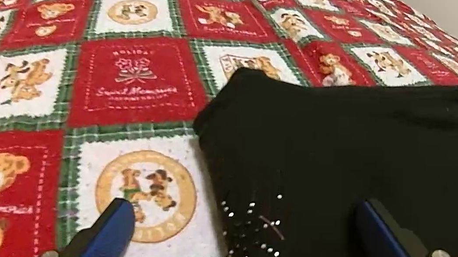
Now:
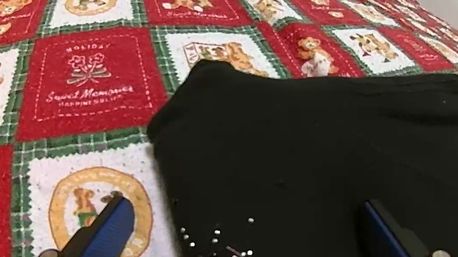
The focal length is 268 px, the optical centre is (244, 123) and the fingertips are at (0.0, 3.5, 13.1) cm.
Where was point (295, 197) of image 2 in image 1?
[320, 184]
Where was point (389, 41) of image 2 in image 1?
[403, 58]
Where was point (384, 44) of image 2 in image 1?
[398, 61]
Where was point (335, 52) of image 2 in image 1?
[353, 68]
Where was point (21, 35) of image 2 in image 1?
[67, 37]
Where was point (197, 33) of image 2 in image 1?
[230, 47]
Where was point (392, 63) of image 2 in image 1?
[405, 78]
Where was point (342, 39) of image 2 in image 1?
[360, 56]
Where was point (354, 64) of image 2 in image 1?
[370, 78]
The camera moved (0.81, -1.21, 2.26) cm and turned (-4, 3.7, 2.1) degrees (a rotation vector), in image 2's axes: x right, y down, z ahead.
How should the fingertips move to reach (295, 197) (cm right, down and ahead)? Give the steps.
Same point in image 1: (320, 184)
Lens distortion: small
With the camera's turn undone = (320, 184) rotated by (4, -3.7, -2.1) degrees = (303, 161)
Parallax in y = 161 - 197 = -36 px
Pixels from centre = 161 - 123 = 38 px
Depth = (focal length * move down - pixels from centre * move ahead) / parallax = (268 * (-1.21) - 38 * 2.26) / (-36) = (-324.28 - 85.88) / (-36) = -410.16 / (-36) = 11.4 cm
Right of the camera ≈ 2.3 cm
Down from the camera ≈ 3.3 cm
Offset = (right, down, depth) - fingertips = (2.3, 3.3, 11.4) - (0.0, 3.5, 13.1) = (2.3, -0.2, -1.7) cm
Between the fingers? maybe
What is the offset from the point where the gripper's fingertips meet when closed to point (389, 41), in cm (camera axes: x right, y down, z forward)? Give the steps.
Same point in image 1: (403, 58)
Lens distortion: too large to triangulate
Depth by eye ≈ 27.2 cm
Right of the camera ≈ 17.2 cm
Down from the camera ≈ -9.7 cm
Offset = (right, down, depth) - fingertips = (17.2, -9.7, 27.2) - (0.0, 3.5, 13.1) = (17.2, -13.2, 14.1) cm
Between the fingers? no
